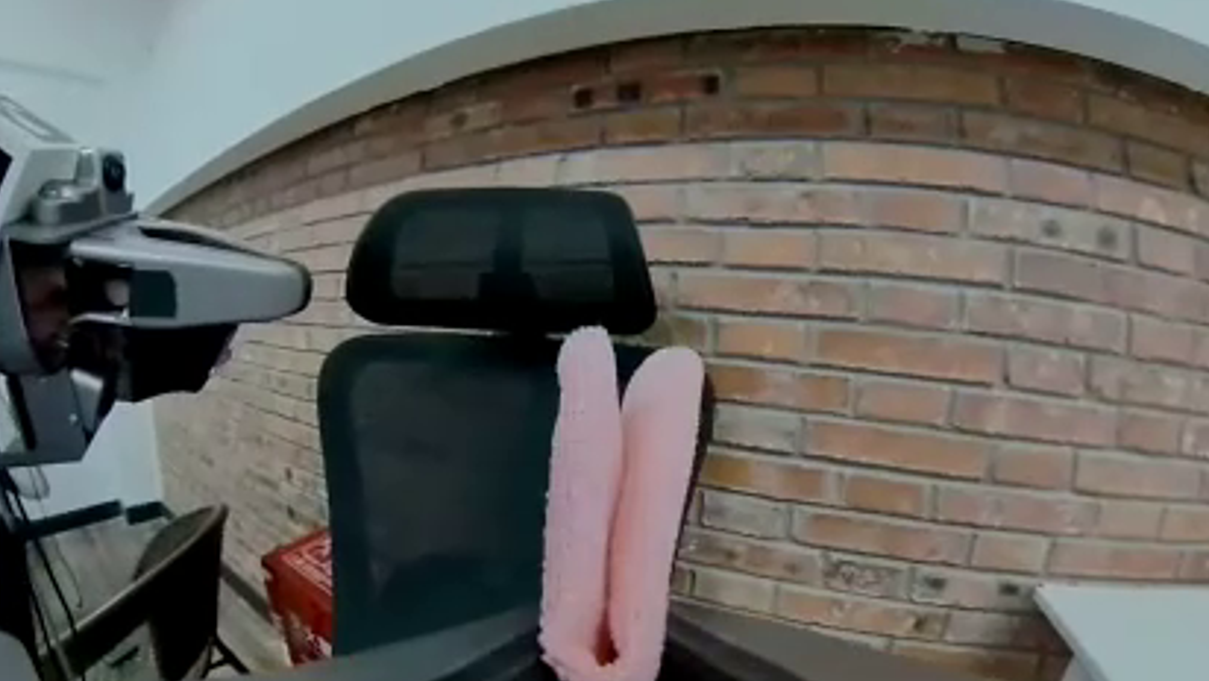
(1) Of the two, the backrest seen at (435,421) and the red box seen at (297,573), which is closest to the camera?
Solution: the backrest
(2) Report the point-to-point distance between the headrest seen at (462,259) and the red box seen at (297,573). [mm]
Solution: about 722mm
(3) how wide would u say the headrest seen at (462,259) is
[mm]
Solution: about 181mm
